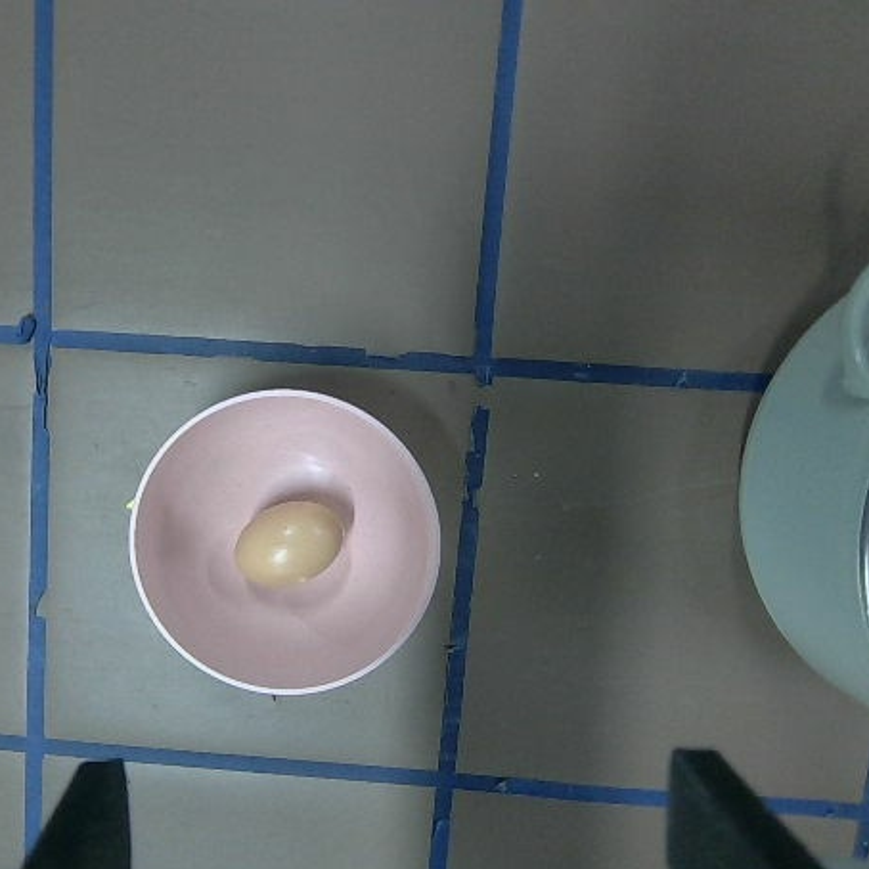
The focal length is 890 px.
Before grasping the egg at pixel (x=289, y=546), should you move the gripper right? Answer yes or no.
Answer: No.
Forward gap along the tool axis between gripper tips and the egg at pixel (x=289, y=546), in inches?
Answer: 11.5 in.
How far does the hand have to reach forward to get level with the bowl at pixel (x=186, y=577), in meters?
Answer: 0.304 m.
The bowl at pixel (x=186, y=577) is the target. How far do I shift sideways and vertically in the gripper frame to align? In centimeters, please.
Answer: 8.4 cm to the left; 3.5 cm down.
